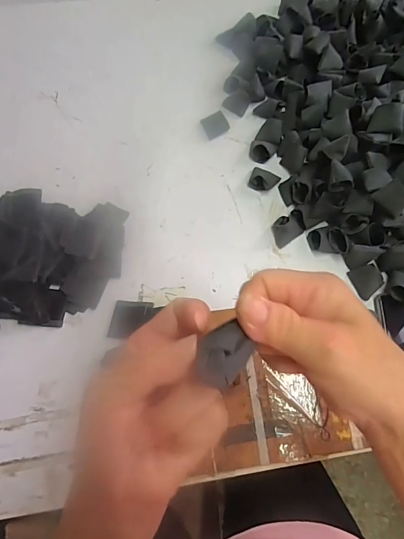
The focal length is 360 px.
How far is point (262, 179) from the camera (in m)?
0.52
